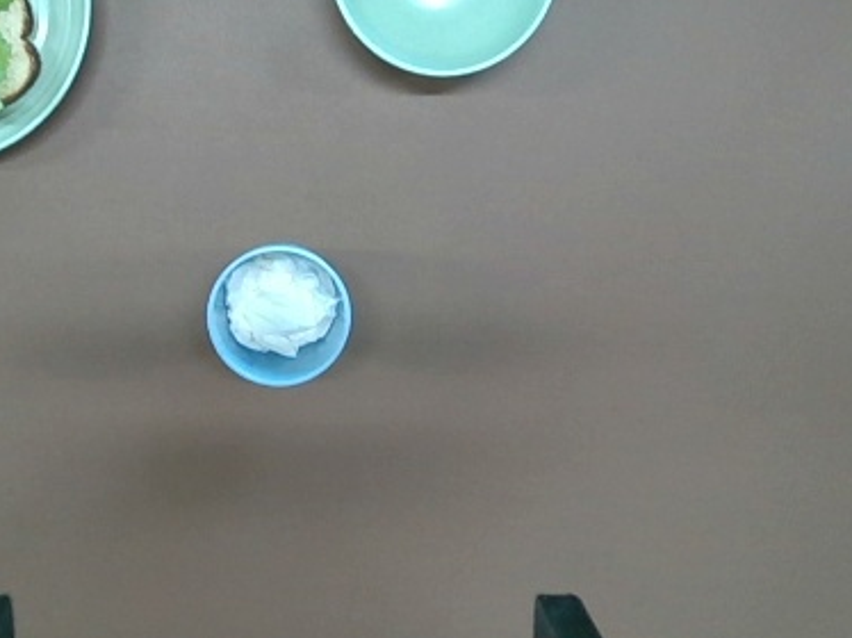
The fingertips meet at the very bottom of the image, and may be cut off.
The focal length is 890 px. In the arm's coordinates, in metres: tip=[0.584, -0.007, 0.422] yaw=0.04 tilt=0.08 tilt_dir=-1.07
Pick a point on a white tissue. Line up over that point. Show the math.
White tissue: pixel (283, 299)
Spot straight below the gripper: (292, 288)
Error right in the image ≈ -0.006 m
Error up in the image ≈ -0.007 m
Image right, in the arm's axes = (cos(yaw), sin(yaw)) = (cos(0.04), sin(0.04)) = (0.999, 0.040)
Image up, in the arm's axes = (-sin(yaw), cos(yaw)) = (-0.040, 0.999)
Move = error right × image right + error up × image up = -0.006 × (0.999, 0.040) + (-0.007) × (-0.040, 0.999) = (-0.006, -0.007) m
Target = tip + move = (0.584, -0.007) + (-0.006, -0.007) = (0.578, -0.014) m
Distance to move = √((-0.006)² + (-0.007)²) = 0.009 m
Lined up before moving (within 0.02 m)? 0.009 < 0.02, so yes
